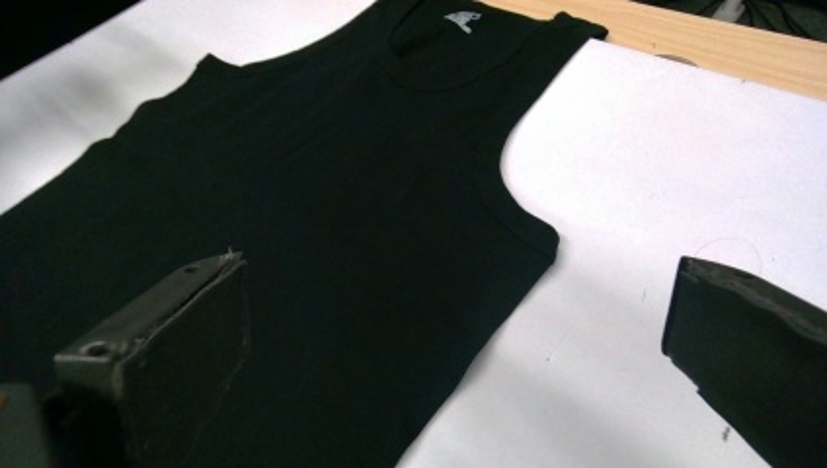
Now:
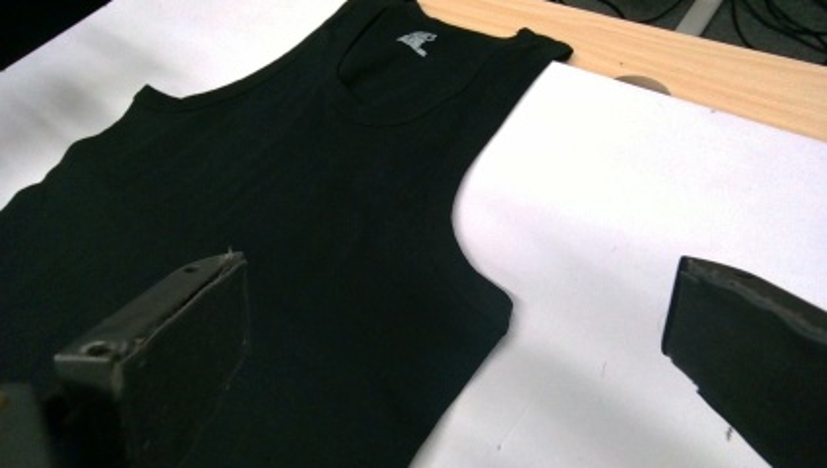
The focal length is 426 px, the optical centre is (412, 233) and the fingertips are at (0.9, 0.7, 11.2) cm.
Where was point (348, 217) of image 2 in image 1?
[402, 165]
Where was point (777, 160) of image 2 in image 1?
[808, 123]
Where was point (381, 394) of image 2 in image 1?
[438, 313]
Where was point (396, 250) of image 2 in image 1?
[449, 192]
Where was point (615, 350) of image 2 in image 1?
[655, 280]
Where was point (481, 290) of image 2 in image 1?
[529, 225]
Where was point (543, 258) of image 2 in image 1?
[585, 202]
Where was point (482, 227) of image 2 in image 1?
[529, 174]
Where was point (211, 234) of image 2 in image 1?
[274, 179]
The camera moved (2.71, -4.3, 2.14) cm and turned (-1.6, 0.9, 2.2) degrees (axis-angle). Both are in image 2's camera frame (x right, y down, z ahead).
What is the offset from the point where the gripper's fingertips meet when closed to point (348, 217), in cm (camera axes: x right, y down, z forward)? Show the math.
Match in image 1: (402, 165)
Lens distortion: small
Without the rotation = (402, 165) rotated by (1.6, -0.9, -2.2) degrees = (392, 153)
Shift in y = 153 − 217 = -64 px
Pixels from centre = 153 − 233 = -80 px
Depth = (focal length × move down − pixels from centre × move ahead) ÷ shift = (426 × (-4.3) − (-80) × 2.14) ÷ (-64) = (-1831.8 − (-171.2)) ÷ (-64) = -1660.6 ÷ (-64) = 25.9 cm
Right of the camera = (x − centre x) × depth ÷ focal length = (348 − 412) × 25.9 ÷ 426 = -3.9 cm
Down from the camera = (y − centre y) × depth ÷ focal length = (217 − 233) × 25.9 ÷ 426 = -1.0 cm
From the fingertips = (right, down, depth) − fingertips = (-3.9, -1.0, 25.9) − (0.9, 0.7, 11.2) = (-4.8, -1.7, 14.7) cm
If I closed now, would that point be between the fingertips? no
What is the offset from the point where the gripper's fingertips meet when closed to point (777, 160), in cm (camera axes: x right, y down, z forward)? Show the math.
Match in image 1: (808, 123)
Lens distortion: small
Without the rotation = (808, 123) rotated by (1.6, -0.9, -2.2) degrees = (794, 97)
Shift in y = 97 − 160 = -63 px
Pixels from centre = 97 − 233 = -136 px
Depth = (focal length × move down − pixels from centre × move ahead) ÷ shift = (426 × (-4.3) − (-136) × 2.14) ÷ (-63) = (-1831.8 − (-291.04)) ÷ (-63) = -1540.76 ÷ (-63) = 24.5 cm
Right of the camera ≈ 21.2 cm
Down from the camera ≈ -4.2 cm
From the fingertips = (right, down, depth) − fingertips = (21.2, -4.2, 24.5) − (0.9, 0.7, 11.2) = (20.3, -4.9, 13.3) cm
If I closed now, would that point be between the fingertips? no
